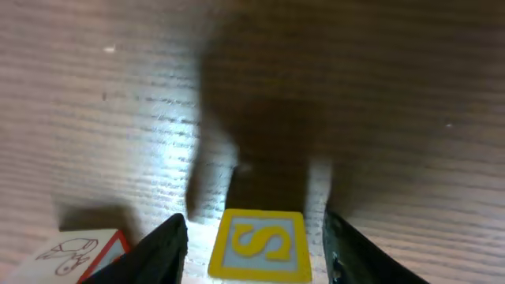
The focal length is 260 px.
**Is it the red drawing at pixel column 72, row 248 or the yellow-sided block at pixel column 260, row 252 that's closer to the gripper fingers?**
the yellow-sided block

